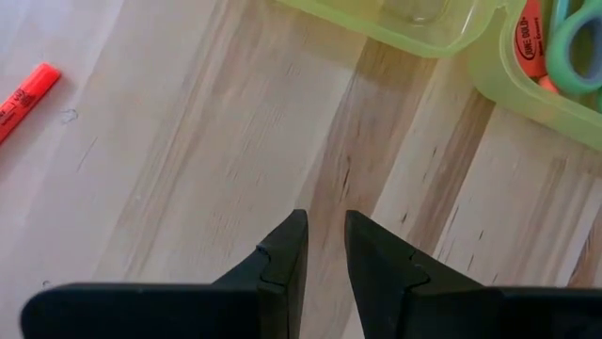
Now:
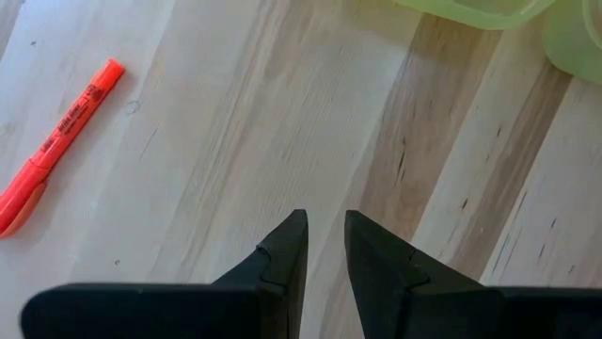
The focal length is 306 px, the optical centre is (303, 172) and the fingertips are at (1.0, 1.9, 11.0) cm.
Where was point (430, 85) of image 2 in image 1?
[373, 105]
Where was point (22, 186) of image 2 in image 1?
out of view
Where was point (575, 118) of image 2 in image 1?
[498, 140]
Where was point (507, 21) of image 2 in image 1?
[440, 51]
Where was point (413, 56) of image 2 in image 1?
[358, 77]
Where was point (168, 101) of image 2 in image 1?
[110, 111]
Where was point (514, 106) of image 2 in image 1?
[447, 128]
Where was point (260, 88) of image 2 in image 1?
[208, 102]
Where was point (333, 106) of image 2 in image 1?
[281, 123]
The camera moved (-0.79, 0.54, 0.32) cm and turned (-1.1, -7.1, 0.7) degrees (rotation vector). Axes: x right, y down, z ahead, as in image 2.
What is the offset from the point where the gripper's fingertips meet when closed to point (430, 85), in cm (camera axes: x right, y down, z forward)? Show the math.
In image 1: (373, 105)
Lens distortion: small
Without the rotation = (373, 105) rotated by (1.1, 7.1, -0.7) degrees = (414, 95)
Shift in x = 414 - 430 = -16 px
Pixels from centre = 414 - 303 = 111 px
Depth = (focal length * move right - pixels from centre * move ahead) / shift = (306 * (-0.79) - 111 * 0.32) / (-16) = (-241.74 - 35.52) / (-16) = -277.26 / (-16) = 17.3 cm
Right of the camera = (x - centre x) * depth / focal length = (430 - 303) * 17.3 / 306 = 7.2 cm
Down from the camera = (y - centre y) * depth / focal length = (85 - 172) * 17.3 / 306 = -4.9 cm
From the fingertips = (right, down, depth) - fingertips = (7.2, -4.9, 17.3) - (1.0, 1.9, 11.0) = (6.2, -6.8, 6.3) cm
Between the fingers? no
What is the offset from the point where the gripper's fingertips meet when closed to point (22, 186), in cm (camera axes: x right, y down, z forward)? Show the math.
In image 1: out of view, so can't triangulate
Depth by eye ≈ 17.7 cm
Right of the camera ≈ -16.5 cm
Down from the camera ≈ 0.9 cm
From the fingertips = (right, down, depth) - fingertips = (-16.5, 0.9, 17.7) - (1.0, 1.9, 11.0) = (-17.5, -1.0, 6.7) cm
Between the fingers? no
